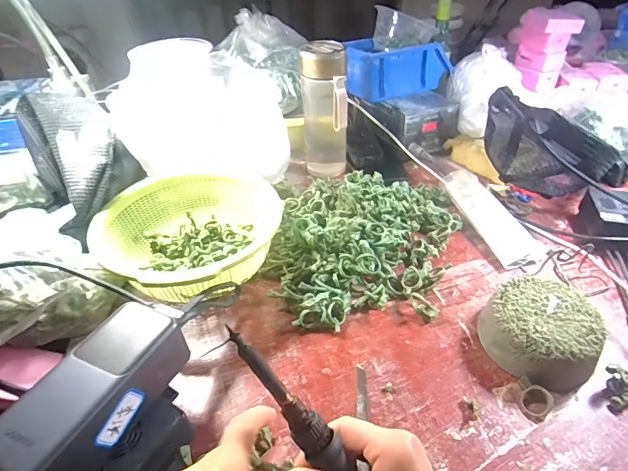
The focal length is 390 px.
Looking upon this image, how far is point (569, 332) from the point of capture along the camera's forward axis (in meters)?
0.340

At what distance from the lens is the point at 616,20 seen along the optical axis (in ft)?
2.492

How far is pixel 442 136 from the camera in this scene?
2.175 feet

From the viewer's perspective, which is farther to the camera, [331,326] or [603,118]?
[603,118]

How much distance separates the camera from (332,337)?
0.405m

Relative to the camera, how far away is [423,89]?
67.7 cm

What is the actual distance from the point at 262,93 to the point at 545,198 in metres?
0.453

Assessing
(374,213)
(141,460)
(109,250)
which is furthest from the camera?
(374,213)

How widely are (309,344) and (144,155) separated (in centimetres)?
36.3

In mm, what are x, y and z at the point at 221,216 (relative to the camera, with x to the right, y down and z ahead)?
(-122, -26, 537)

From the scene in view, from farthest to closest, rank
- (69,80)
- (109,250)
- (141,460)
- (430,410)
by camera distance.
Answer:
(69,80)
(109,250)
(430,410)
(141,460)

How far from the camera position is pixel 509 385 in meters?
0.353

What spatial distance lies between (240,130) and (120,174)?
17.5 centimetres

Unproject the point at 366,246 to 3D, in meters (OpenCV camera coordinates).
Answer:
(0.061, 0.012, 0.442)

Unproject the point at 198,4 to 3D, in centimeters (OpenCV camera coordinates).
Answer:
(-34.5, -70.0, 121.5)

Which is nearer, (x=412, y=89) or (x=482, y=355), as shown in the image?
(x=482, y=355)

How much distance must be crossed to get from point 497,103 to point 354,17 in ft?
3.238

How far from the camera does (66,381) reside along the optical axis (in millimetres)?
278

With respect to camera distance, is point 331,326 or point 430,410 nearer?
point 430,410

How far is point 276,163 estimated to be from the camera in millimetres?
592

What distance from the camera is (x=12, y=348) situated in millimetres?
400

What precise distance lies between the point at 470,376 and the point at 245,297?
0.254 metres

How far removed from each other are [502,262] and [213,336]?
0.351m
